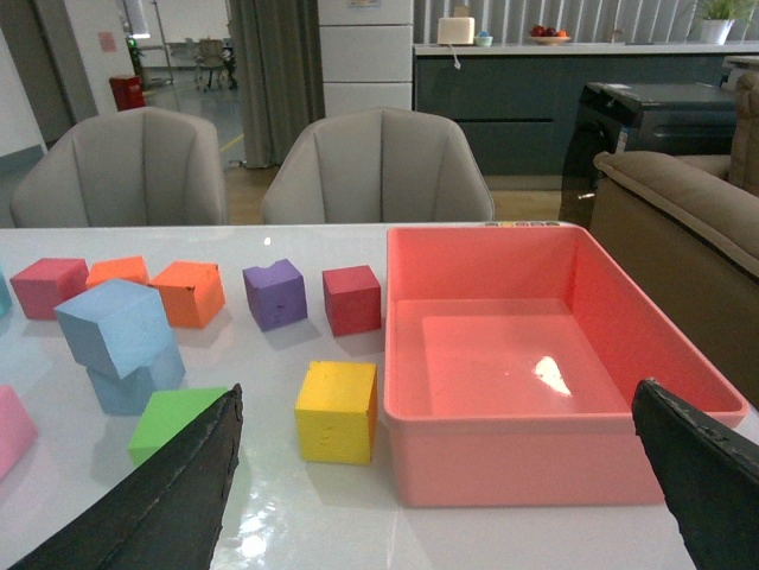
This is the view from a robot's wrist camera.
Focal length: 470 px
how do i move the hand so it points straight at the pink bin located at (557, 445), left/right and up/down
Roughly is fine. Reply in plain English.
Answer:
The planar move that aligns the end effector with the pink bin is 11 cm to the right and 18 cm down.
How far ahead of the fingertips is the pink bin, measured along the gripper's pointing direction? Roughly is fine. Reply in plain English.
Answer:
The pink bin lies ahead of the gripper tips, along the gripper axis, by 15 cm.
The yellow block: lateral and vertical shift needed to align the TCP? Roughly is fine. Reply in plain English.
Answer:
For the TCP to aim directly at the yellow block, the required in-plane correction is 4 cm to the left and 20 cm down.
